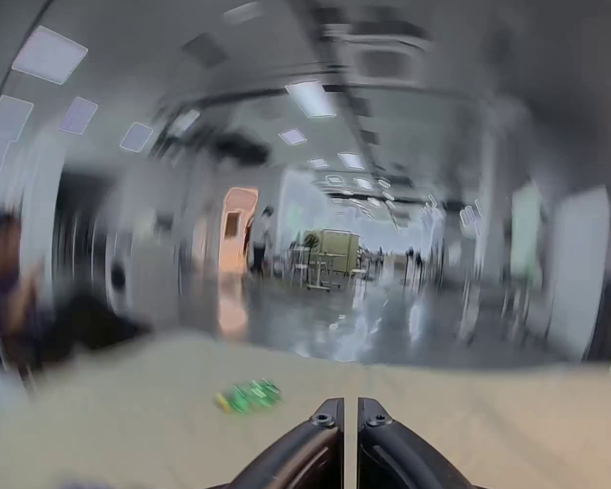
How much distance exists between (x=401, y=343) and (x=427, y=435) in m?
2.263

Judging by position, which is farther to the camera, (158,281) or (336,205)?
(336,205)

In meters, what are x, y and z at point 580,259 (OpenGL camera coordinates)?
(2.942, -0.052, -1.947)

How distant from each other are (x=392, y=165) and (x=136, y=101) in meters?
6.723

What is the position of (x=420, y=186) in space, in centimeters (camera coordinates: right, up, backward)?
(292.9, 156.9, -668.0)

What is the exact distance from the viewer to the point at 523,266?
3128mm

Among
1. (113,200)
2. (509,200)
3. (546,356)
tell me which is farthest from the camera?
(113,200)

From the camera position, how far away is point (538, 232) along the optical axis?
2.882 metres

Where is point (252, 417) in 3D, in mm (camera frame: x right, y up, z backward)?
(-143, -408, -573)

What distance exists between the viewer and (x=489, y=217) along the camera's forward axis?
4943mm

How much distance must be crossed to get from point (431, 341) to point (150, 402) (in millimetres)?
2822

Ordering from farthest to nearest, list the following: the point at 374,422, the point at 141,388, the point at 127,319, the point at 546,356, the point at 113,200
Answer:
the point at 113,200 > the point at 546,356 > the point at 127,319 > the point at 141,388 > the point at 374,422

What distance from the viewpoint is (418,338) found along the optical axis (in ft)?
9.042

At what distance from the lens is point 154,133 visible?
621.3 centimetres

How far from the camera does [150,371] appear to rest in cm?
73.3

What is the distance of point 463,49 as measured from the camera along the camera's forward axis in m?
3.091

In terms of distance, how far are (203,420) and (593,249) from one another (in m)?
3.360

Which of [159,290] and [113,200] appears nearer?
[159,290]

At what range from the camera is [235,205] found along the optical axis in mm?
7159

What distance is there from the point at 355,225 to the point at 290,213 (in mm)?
1684

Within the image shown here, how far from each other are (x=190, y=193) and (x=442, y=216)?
22.035 feet

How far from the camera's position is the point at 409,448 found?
0.059 metres

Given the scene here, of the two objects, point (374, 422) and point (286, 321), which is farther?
point (286, 321)
